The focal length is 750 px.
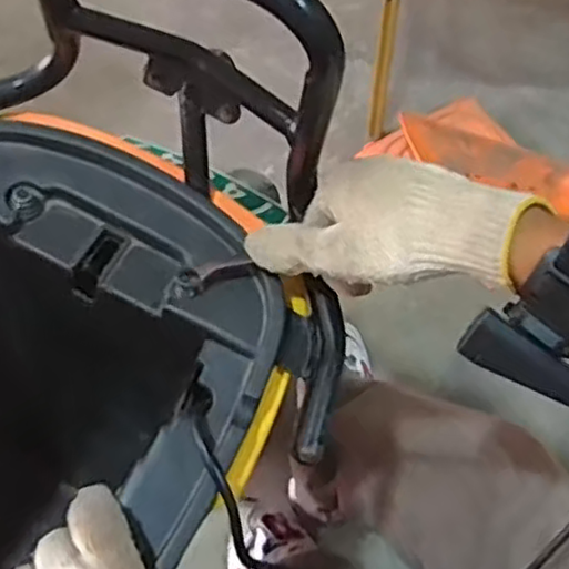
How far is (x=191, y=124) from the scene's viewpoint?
47.9 cm

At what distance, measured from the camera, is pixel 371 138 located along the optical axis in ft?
4.345

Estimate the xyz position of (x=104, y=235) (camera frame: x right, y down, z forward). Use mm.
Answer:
(-109, -31, 474)

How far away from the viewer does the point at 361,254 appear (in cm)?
40.0

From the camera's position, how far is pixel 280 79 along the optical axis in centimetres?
147.8

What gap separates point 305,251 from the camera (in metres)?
0.420

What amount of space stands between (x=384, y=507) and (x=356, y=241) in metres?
0.446

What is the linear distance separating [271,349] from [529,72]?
50.70 inches

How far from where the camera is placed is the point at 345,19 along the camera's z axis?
1528 mm

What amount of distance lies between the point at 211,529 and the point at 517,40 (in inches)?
54.20

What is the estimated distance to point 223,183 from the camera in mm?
649

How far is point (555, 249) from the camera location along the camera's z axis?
35.4 cm

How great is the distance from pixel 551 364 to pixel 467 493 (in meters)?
0.306

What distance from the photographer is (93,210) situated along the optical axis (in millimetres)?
473

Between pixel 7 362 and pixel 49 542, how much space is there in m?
0.212

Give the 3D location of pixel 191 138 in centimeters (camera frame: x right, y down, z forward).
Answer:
(-5.8, -9.4, 48.1)

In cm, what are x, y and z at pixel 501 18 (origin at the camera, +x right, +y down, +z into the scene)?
(45.3, -55.5, 150.8)
